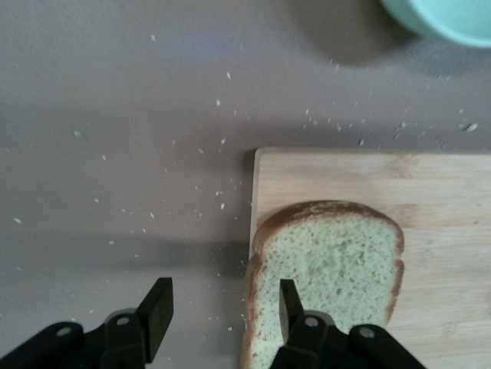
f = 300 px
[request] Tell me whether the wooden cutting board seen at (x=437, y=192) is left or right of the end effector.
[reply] right
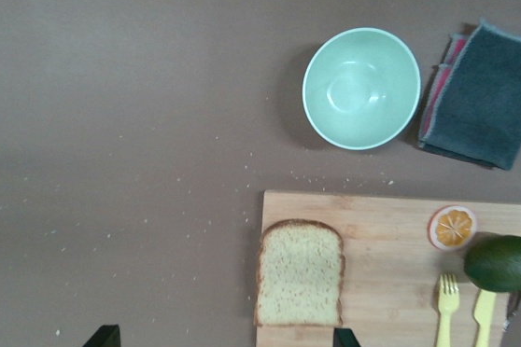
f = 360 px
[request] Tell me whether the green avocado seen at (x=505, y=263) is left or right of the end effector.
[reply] right
